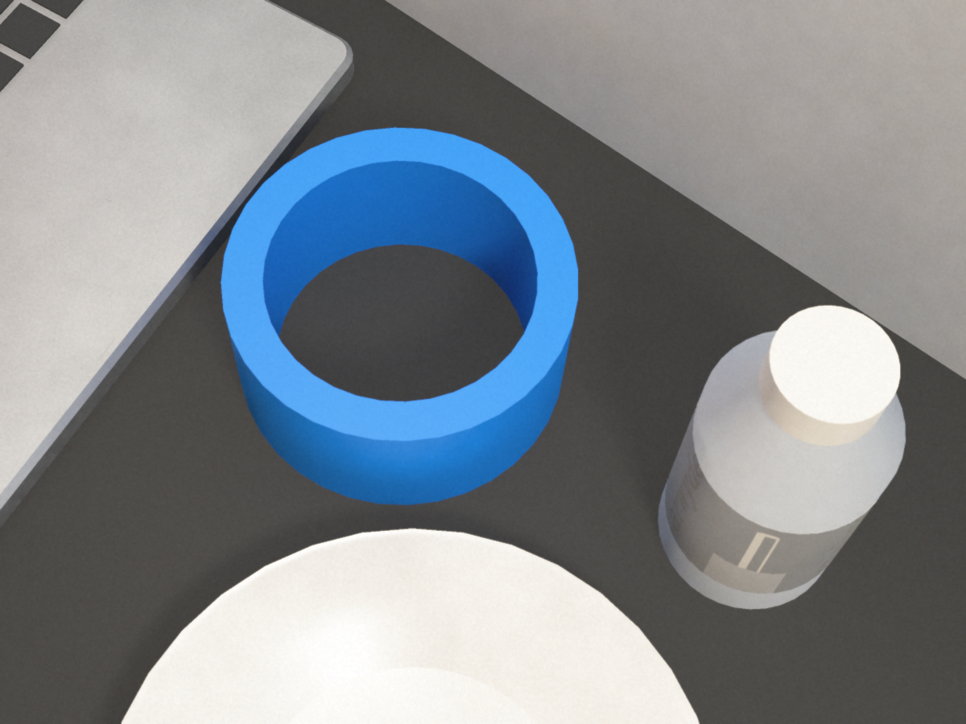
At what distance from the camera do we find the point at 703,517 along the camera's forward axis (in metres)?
0.406

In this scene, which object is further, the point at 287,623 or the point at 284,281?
the point at 284,281

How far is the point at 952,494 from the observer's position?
0.461 m

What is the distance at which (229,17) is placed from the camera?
51.2cm

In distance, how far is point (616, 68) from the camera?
0.475 metres

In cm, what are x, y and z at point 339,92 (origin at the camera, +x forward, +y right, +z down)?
(51.1, -4.7, -8.8)

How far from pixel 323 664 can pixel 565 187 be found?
0.174 metres

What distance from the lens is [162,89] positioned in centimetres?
49.8

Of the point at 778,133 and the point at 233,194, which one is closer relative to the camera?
the point at 778,133

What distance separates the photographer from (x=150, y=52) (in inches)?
19.86

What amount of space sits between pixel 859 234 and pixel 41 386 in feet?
0.796

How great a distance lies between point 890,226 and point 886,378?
102 millimetres

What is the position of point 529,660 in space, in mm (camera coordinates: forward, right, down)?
(425, 13, 81)

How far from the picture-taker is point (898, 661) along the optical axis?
43.8cm

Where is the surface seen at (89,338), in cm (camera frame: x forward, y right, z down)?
(45.9, -11.6, -0.7)

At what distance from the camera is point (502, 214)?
1.473 feet

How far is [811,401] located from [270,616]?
0.527 feet

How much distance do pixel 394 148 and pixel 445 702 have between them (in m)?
0.157

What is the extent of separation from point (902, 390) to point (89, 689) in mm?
254

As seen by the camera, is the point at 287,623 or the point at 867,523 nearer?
the point at 287,623

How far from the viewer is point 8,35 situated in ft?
1.654
